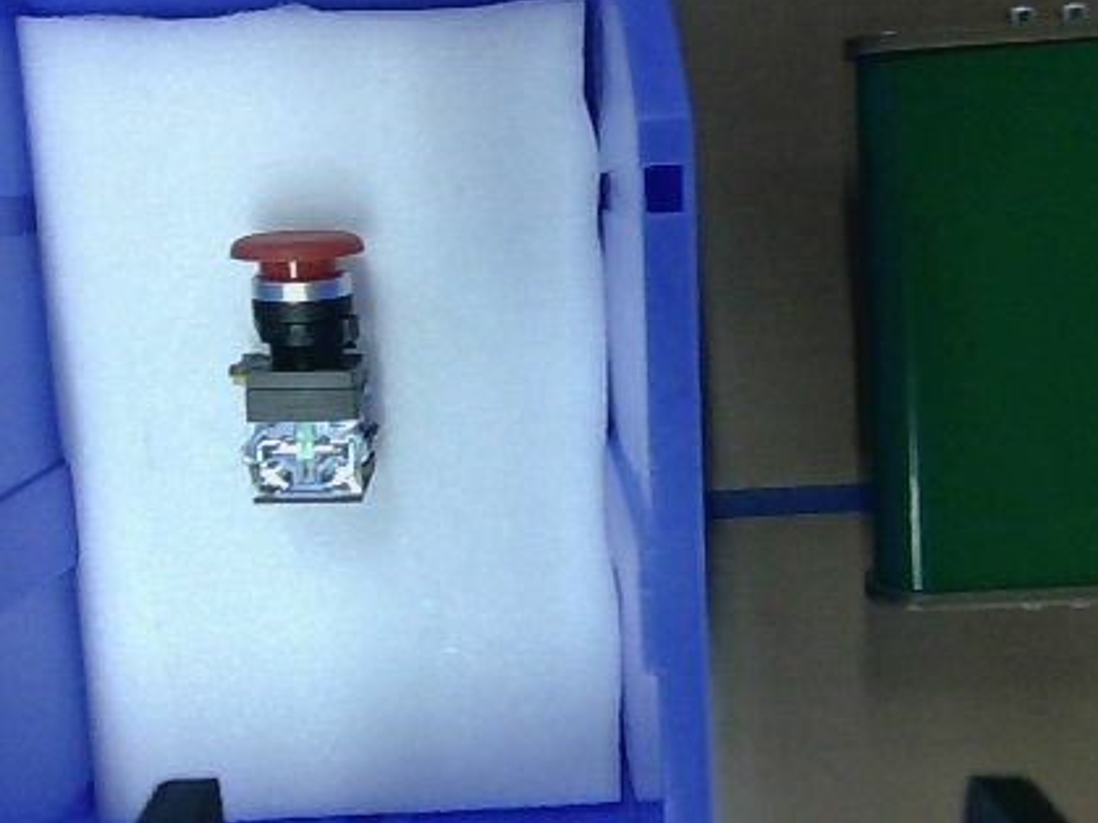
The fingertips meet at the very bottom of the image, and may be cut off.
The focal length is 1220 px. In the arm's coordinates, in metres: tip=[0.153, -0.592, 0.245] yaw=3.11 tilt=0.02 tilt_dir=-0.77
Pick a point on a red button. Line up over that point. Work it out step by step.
Red button: pixel (289, 255)
Where the gripper would land: (564, 479)
Gap right in the image ≈ -0.076 m
Gap up in the image ≈ 0.072 m
Image right, in the arm's axes = (cos(yaw), sin(yaw)) = (cos(3.11), sin(3.11)) = (-1.000, 0.032)
Image up, in the arm's axes = (-sin(yaw), cos(yaw)) = (-0.032, -1.000)
Move = gap right · image right + gap up · image up = -0.076 · (-1.000, 0.032) + 0.072 · (-0.032, -1.000) = (0.074, -0.074) m
Goal = tip + move = (0.153, -0.592) + (0.074, -0.074) = (0.227, -0.666) m
Distance to move = √(0.074² + (-0.074)²) = 0.105 m
Lined up already (within 0.02 m)? 0.105 ≥ 0.02, so no
